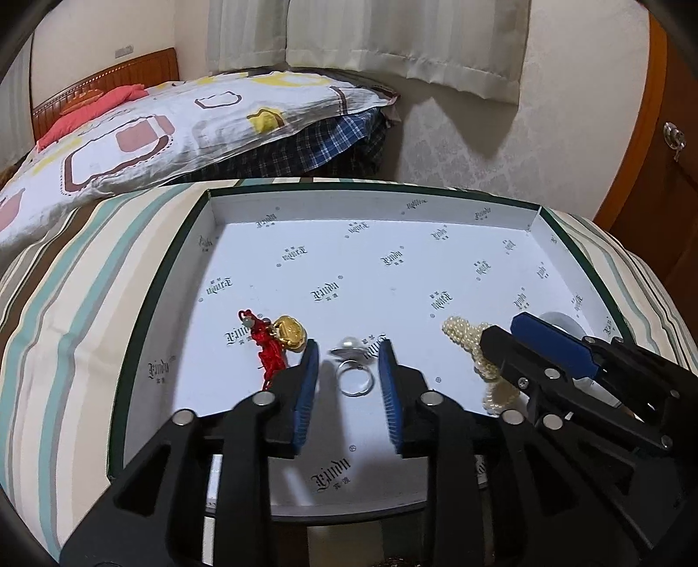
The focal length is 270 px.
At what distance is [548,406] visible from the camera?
0.065 m

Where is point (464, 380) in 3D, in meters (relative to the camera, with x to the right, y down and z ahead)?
(0.065, 0.056, 0.134)

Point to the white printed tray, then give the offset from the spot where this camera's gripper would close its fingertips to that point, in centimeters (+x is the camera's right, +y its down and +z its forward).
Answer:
(209,244), offset (-11.0, -6.4, 6.1)

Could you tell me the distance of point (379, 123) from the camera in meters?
0.773

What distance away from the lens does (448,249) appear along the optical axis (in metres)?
0.211

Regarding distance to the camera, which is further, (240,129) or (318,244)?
(240,129)

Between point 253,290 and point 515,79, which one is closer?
point 253,290

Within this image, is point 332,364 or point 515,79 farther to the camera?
point 515,79

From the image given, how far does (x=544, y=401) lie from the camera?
6.8 cm

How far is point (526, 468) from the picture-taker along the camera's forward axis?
4.3 cm

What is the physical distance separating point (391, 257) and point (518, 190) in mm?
694

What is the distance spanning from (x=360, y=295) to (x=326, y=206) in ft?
0.281

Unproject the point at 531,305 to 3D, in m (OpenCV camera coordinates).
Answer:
(0.145, 0.019, 0.177)

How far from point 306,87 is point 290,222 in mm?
608

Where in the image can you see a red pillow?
(87, 114)

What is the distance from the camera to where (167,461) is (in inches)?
1.94

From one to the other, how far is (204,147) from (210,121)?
0.274ft

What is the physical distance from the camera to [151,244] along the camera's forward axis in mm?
187

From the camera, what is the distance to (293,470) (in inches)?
3.83

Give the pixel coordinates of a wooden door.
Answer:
[672,144]
